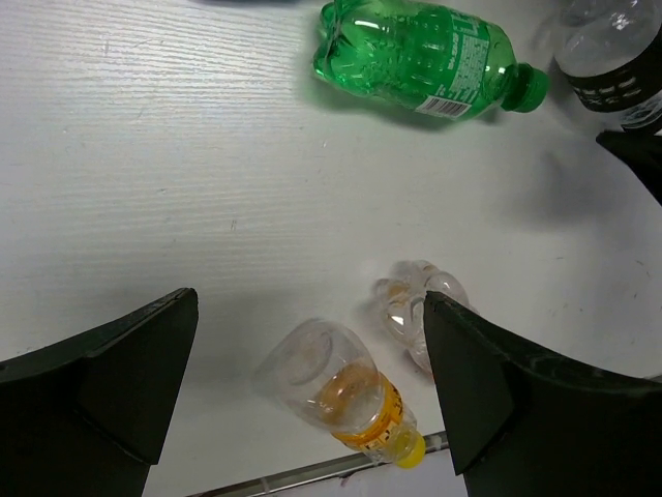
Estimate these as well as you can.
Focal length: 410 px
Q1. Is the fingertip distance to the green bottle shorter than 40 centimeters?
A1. yes

